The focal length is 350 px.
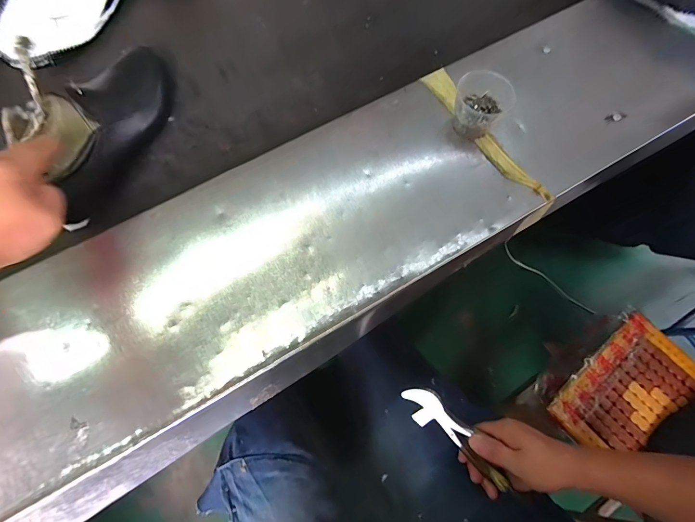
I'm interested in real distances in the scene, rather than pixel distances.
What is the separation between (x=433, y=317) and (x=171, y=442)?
765mm

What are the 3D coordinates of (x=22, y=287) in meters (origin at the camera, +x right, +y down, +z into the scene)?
(-0.344, 0.028, 0.370)

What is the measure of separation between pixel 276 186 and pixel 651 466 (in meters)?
0.495

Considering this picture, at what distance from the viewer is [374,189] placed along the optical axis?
0.402 meters

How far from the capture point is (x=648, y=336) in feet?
1.852

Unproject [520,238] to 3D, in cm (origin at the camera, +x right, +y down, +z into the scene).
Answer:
(59.3, -7.7, 120.0)

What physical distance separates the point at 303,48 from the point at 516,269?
812 millimetres

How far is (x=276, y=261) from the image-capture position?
380 mm

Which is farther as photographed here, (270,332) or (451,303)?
(451,303)

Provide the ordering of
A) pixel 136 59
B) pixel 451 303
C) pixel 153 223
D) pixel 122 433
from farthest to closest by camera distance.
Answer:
pixel 451 303 > pixel 136 59 > pixel 153 223 > pixel 122 433

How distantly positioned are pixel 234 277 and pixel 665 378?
657 mm

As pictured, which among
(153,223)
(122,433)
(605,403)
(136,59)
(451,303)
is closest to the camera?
(122,433)

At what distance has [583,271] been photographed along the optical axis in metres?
1.127

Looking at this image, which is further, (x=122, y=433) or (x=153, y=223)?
(x=153, y=223)

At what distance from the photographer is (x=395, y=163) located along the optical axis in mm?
412

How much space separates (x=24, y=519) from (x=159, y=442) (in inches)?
4.87

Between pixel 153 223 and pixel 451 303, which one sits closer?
pixel 153 223

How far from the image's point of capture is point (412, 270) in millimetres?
372

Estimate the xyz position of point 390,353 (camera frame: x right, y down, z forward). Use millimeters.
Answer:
(69, 148, 559)

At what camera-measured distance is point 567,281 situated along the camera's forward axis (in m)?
1.162

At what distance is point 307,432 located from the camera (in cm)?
52.6

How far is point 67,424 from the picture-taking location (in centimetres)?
32.9

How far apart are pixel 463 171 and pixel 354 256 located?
164mm
